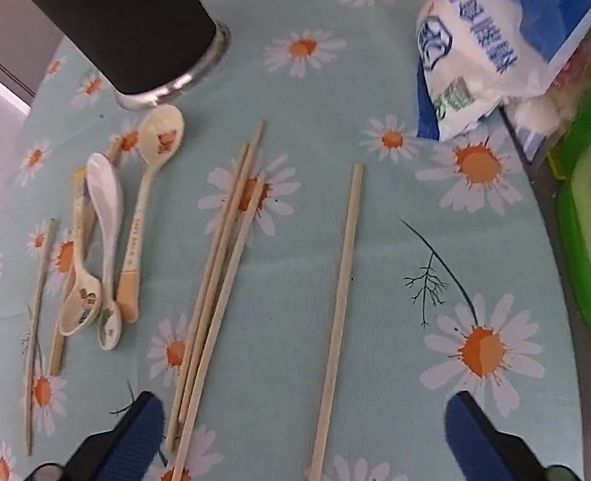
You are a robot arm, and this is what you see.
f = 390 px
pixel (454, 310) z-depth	6.9 in
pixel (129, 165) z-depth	10.9 in
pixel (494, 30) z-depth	6.9 in
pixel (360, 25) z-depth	10.7 in
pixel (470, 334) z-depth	6.7 in
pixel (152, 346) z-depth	8.3 in
